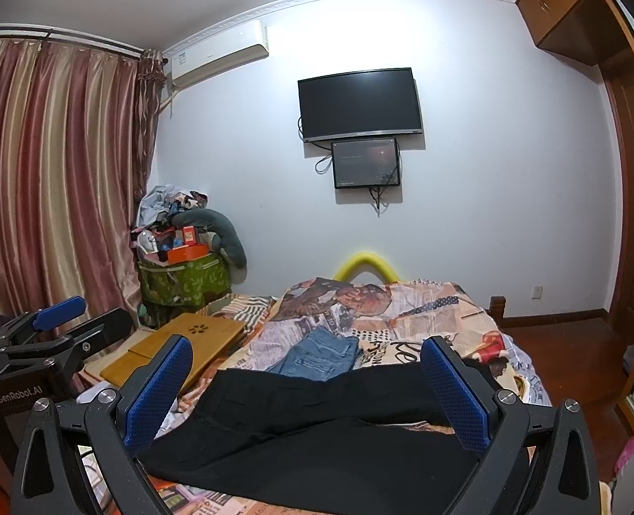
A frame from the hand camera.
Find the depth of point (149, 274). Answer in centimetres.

Point (149, 274) sits about 167.9 cm away.

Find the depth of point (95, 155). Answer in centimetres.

Point (95, 155) sits about 134.1 cm away.

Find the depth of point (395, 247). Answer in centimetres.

Point (395, 247) sits about 167.3 cm away.

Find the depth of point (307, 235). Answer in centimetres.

Point (307, 235) sits about 180.3 cm away.

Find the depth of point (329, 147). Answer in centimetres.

Point (329, 147) sits about 162.7 cm away.

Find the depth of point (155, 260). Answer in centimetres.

Point (155, 260) sits about 160.9 cm away.

